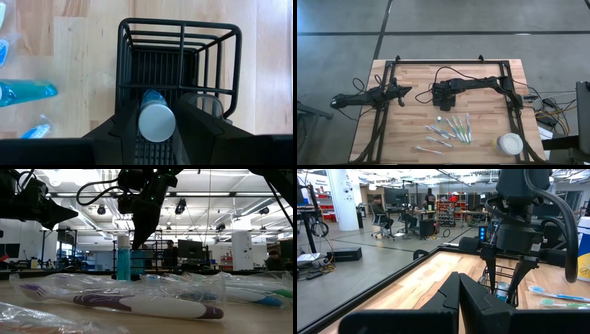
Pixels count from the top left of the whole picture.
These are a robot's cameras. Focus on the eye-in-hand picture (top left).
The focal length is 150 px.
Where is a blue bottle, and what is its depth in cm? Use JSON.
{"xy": [156, 120], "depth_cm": 8.7}
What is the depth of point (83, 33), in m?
0.183
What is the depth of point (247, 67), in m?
0.198
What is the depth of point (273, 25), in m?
0.199
